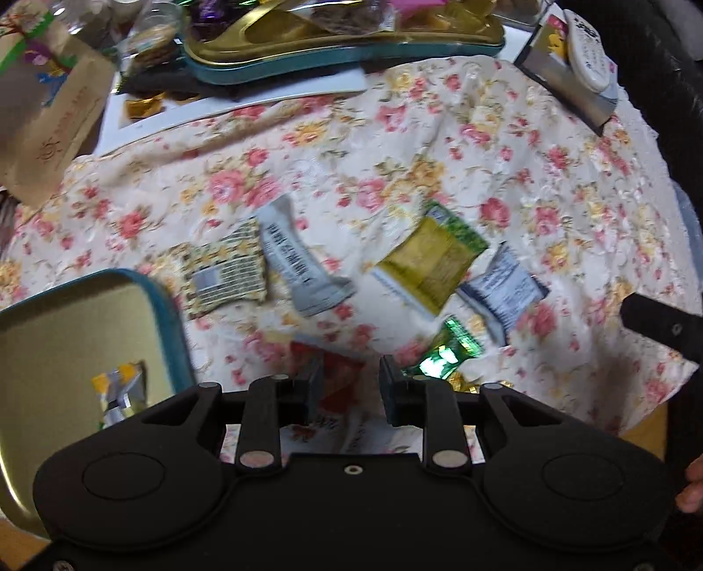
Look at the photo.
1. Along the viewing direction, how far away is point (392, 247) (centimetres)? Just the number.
21.6
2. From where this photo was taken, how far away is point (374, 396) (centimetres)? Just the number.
20.1
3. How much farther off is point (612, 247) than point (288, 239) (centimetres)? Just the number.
4.7
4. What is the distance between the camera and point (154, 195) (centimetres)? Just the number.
20.6
